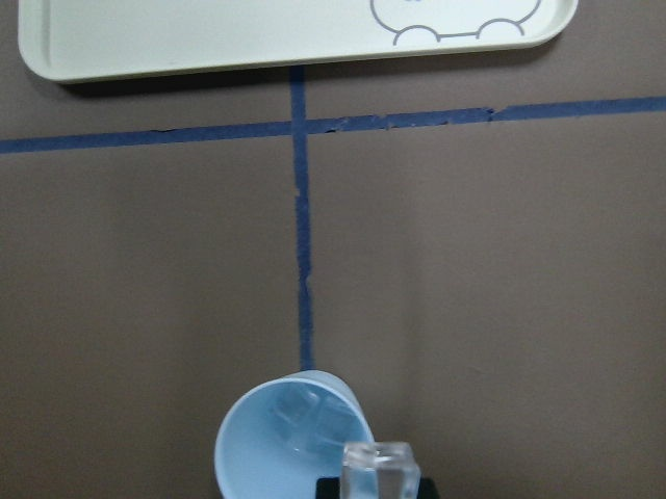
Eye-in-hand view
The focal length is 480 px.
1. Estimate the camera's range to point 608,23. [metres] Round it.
0.31 m.
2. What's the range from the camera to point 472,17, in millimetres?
319 mm.
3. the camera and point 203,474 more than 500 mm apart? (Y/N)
N.
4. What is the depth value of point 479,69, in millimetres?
317 mm.
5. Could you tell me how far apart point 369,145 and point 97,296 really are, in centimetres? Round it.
21 cm.
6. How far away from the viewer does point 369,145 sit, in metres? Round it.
0.32 m.
